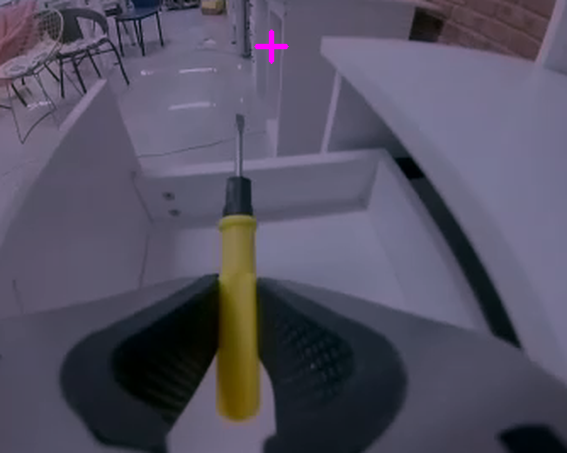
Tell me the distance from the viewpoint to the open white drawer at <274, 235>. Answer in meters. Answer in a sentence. The depth is 0.315 m.
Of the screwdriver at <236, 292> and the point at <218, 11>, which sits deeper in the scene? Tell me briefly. The point at <218, 11>.
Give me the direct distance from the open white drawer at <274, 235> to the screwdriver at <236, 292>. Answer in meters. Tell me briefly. approx 0.204 m
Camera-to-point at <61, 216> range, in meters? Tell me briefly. Close to 0.145 m.
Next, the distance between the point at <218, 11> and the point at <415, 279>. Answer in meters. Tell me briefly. 4.544 m
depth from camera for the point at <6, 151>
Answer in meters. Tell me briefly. Looks like 1.091 m.
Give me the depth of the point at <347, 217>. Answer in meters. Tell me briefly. 0.333 m.
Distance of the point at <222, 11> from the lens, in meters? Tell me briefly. Depth: 3.069 m.
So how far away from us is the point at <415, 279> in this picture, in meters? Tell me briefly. 0.265 m.
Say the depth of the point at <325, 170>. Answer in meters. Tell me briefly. Somewhere near 0.288 m.
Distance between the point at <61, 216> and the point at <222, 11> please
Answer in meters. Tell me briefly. approx 4.550 m
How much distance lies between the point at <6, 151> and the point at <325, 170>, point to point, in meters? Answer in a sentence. My estimate is 2.091 m.
